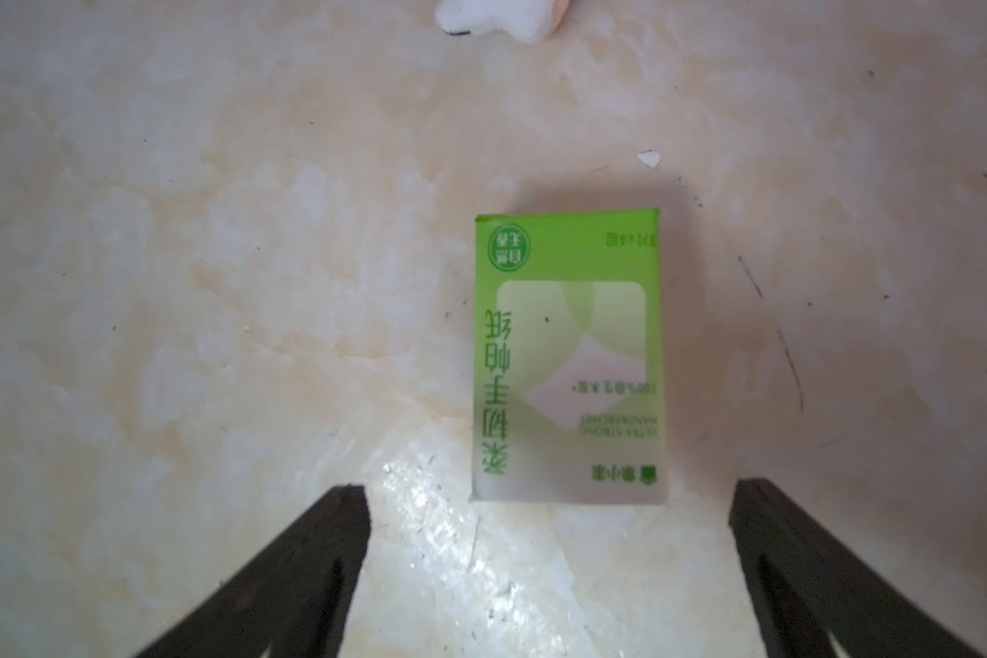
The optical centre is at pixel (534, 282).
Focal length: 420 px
Q: Compute the position of the green packet relative to the camera in millimetres. Axis convention: x right, y down, z forward.
A: (8, 1, 113)
